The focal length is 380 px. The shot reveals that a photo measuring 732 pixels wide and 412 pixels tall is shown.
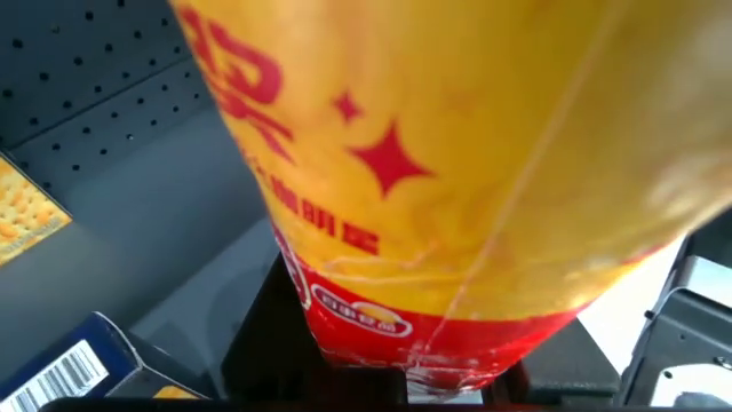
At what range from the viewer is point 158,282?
325 millimetres

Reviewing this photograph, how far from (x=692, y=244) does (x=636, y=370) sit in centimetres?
21.2

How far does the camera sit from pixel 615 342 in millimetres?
456

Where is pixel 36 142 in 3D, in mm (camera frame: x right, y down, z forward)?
(-292, -60, 327)

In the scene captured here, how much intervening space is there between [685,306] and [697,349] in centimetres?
5.2

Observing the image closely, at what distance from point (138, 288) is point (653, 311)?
0.60 meters

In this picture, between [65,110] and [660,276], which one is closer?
[65,110]

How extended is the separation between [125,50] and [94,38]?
2.7 centimetres

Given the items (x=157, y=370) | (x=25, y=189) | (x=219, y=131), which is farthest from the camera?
(x=219, y=131)

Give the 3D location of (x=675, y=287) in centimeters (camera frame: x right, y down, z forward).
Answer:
(39.8, 10.0, 47.6)

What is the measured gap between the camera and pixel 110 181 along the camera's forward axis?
37.8 centimetres

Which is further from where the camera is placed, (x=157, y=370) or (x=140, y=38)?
(x=140, y=38)

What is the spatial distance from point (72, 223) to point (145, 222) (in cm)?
6.6

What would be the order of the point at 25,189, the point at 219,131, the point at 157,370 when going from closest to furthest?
the point at 157,370 < the point at 25,189 < the point at 219,131

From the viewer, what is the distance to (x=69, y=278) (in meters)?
0.31

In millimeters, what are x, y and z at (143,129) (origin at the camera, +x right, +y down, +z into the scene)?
(-243, -88, 404)

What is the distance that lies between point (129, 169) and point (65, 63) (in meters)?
0.11

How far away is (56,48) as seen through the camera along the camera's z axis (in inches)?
12.28

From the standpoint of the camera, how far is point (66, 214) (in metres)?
0.34

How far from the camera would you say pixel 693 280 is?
47.5 cm

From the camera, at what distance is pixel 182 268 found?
13.17 inches

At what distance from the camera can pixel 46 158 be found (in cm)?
33.8
